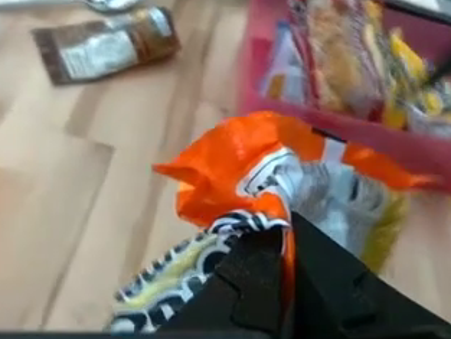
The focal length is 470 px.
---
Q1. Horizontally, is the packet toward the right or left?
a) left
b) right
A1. a

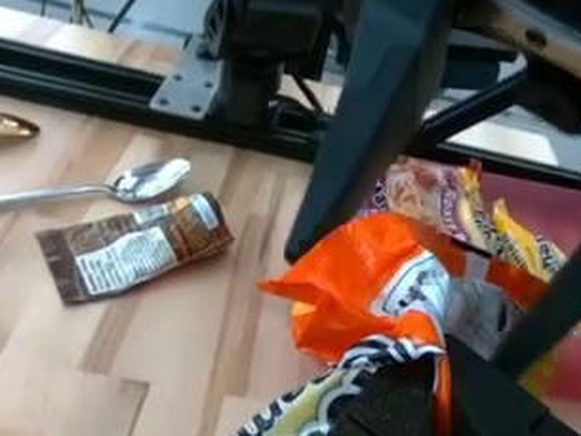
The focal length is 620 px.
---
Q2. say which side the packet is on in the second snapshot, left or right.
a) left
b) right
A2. a

